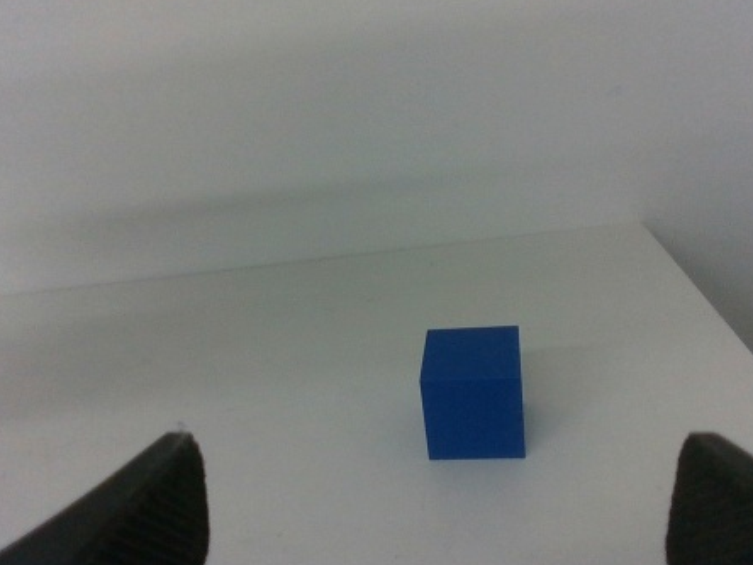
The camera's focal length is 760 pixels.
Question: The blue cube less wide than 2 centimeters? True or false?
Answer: false

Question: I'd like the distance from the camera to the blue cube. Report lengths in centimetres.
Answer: 37.0 centimeters

